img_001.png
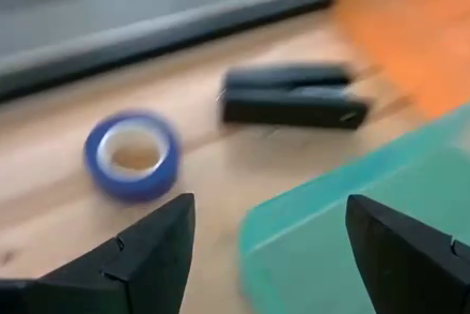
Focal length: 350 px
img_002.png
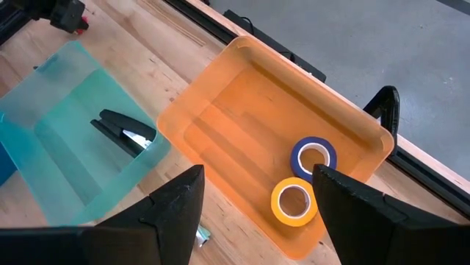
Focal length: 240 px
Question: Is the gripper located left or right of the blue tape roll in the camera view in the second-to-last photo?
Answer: Right

